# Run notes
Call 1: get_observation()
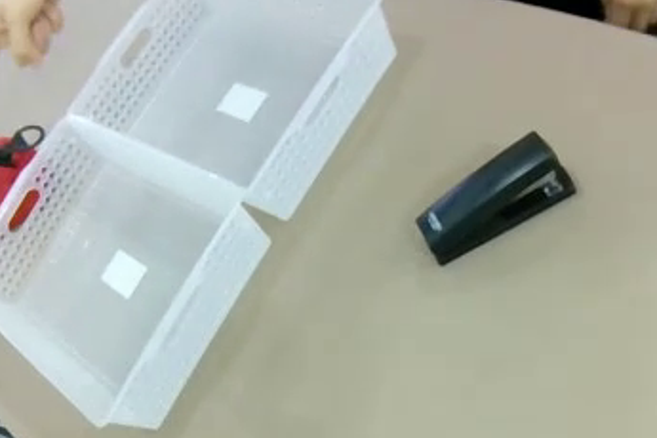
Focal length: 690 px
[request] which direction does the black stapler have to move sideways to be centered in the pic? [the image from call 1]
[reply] left
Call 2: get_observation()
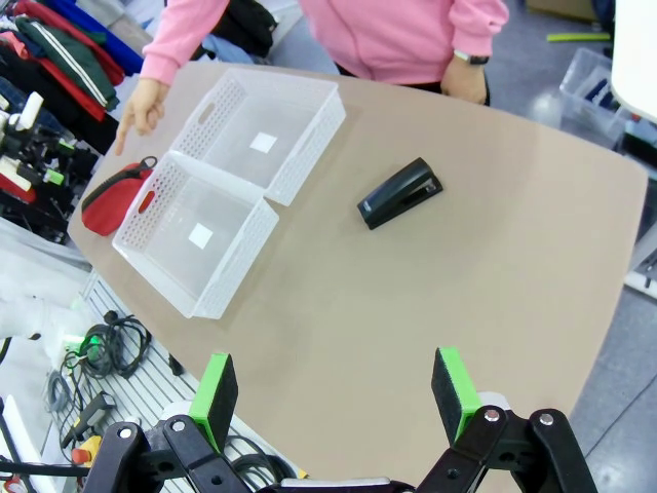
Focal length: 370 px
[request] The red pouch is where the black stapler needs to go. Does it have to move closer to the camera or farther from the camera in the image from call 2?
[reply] farther
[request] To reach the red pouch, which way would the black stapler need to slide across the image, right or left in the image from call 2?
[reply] left
